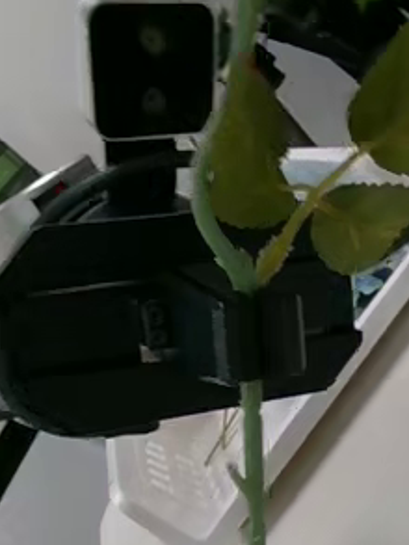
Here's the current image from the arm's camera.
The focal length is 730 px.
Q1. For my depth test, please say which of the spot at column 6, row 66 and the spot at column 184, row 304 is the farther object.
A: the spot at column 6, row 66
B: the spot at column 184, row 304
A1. A: the spot at column 6, row 66

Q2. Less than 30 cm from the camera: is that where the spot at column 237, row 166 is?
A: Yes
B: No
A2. A: Yes

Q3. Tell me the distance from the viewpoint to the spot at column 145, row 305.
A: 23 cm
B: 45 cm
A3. A: 23 cm

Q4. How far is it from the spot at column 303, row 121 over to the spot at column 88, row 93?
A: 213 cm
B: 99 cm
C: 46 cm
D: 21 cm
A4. A: 213 cm

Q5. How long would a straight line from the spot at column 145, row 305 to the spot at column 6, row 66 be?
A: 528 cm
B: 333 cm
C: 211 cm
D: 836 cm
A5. C: 211 cm

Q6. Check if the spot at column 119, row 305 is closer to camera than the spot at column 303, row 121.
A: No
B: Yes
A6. B: Yes

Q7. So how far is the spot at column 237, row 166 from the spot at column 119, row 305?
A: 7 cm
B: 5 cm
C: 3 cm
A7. A: 7 cm

